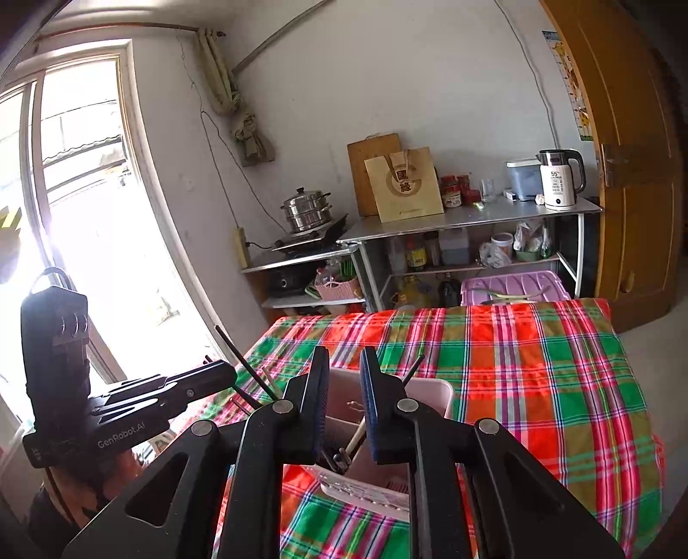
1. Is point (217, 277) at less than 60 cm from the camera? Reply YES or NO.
NO
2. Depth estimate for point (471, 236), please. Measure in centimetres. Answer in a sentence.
From where the picture was taken, point (471, 236) is about 131.2 cm away.
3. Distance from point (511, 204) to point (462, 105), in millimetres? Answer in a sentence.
Going straight from point (462, 105) to point (511, 204) covers 599 mm.
